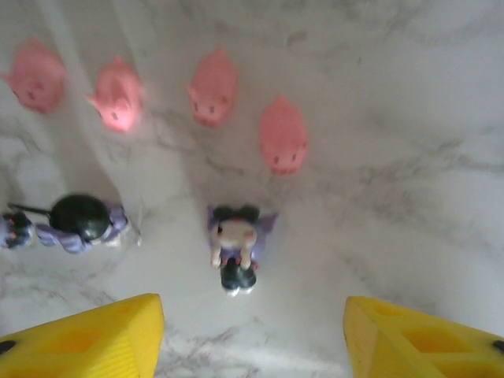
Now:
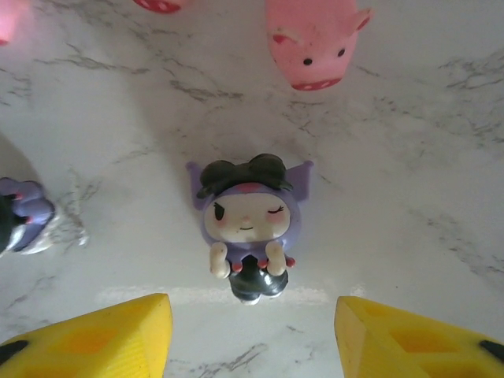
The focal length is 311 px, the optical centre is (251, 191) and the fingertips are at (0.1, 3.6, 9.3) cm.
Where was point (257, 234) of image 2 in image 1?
[238, 244]
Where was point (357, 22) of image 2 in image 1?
[301, 143]
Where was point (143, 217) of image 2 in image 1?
[176, 233]
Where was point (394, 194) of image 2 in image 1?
[326, 239]
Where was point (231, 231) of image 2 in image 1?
[225, 239]
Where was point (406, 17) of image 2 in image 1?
[337, 141]
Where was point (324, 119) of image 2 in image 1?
[288, 190]
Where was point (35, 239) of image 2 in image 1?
[114, 237]
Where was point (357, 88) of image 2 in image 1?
[308, 176]
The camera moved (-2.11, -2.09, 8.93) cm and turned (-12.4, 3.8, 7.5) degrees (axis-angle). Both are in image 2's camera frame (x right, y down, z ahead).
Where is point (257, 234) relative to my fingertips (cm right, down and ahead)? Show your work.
In image 1: (238, 244)
Lens distortion: small
With the camera's turn undone = (238, 244) rotated by (12.4, -3.8, -7.5) degrees = (220, 179)
Disparity in y = 179 − 234 = -55 px
Pixels from centre = 179 − 191 = -12 px
Depth = (focal length × move down − pixels from centre × move ahead) / disparity = (311 × (-2.09) − (-12) × 8.93) / (-55) = (-649.99 − (-107.16)) / (-55) = -542.83 / (-55) = 9.9 cm
Right of the camera = (x − centre x) × depth / focal length = (257 − 251) × 9.9 / 311 = 0.2 cm
Down from the camera = (y − centre y) × depth / focal length = (234 − 191) × 9.9 / 311 = 1.4 cm
From the fingertips = (right, down, depth) − fingertips = (0.2, 1.4, 9.9) − (0.1, 3.6, 9.3) = (0.1, -2.2, 0.6) cm
Would the fingertips close on that exact spot? maybe
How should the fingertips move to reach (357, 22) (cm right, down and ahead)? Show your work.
In image 1: (301, 143)
Lens distortion: small
With the camera's turn undone = (301, 143) rotated by (12.4, -3.8, -7.5) degrees = (271, 66)
Disparity in x = 271 − 357 = -86 px
Pixels from centre = 271 − 251 = 20 px
Depth = (focal length × move right − pixels from centre × move ahead) / disparity = (311 × (-2.11) − 20 × 8.93) / (-86) = (-656.21 − 178.6) / (-86) = -834.81 / (-86) = 9.7 cm
Right of the camera = (x − centre x) × depth / focal length = (357 − 251) × 9.7 / 311 = 3.3 cm
Down from the camera = (y − centre y) × depth / focal length = (22 − 191) × 9.7 / 311 = -5.3 cm
From the fingertips = (right, down, depth) − fingertips = (3.3, -5.3, 9.7) − (0.1, 3.6, 9.3) = (3.2, -8.9, 0.4) cm
Would the fingertips close on that exact spot? no
